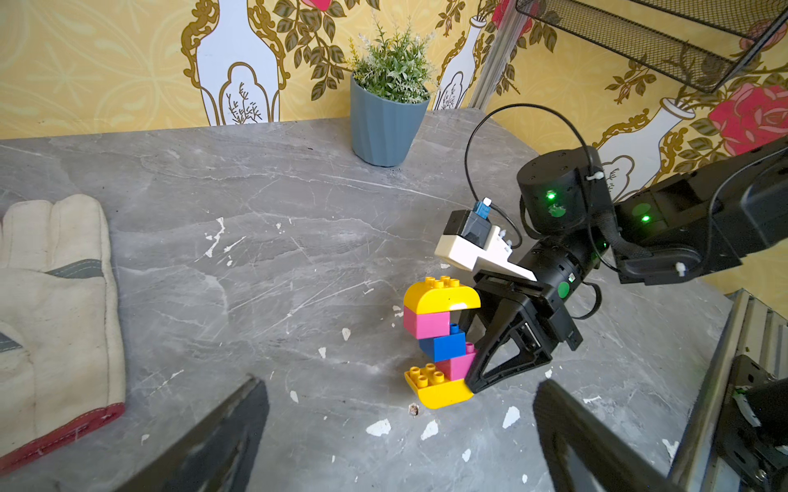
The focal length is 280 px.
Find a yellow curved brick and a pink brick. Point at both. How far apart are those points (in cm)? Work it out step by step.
Yellow curved brick: at (431, 296), depth ≈ 21.6 cm
Pink brick: at (425, 325), depth ≈ 21.9 cm
Difference in the image plane ≈ 2.3 cm
Depth difference = 21.9 - 21.6 = 0.3 cm
Total distance = √(difference in the image plane² + depth difference²) = √(2.3² + 0.3²) = 2.3 cm
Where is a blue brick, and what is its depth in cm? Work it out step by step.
Location: (444, 347)
Edges: (427, 354), (465, 336)
Size in pixels = √((465 - 427)² + (354 - 336)²) = 42 px
True size ≈ 3.5 cm
Depth = focal length × true size / size in pixels = 280 × 3.5 / 42 = 23.3 cm
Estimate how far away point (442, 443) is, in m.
0.254
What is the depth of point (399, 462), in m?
0.237
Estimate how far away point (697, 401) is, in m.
0.352
